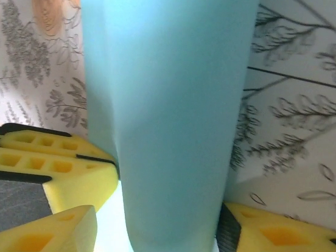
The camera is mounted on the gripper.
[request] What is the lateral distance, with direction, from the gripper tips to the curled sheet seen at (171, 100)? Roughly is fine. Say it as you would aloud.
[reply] Right: four millimetres.
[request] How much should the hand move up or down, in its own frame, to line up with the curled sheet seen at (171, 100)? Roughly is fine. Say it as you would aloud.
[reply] Up: forty-seven millimetres.
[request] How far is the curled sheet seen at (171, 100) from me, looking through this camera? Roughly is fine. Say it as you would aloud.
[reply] Seventy-four millimetres.
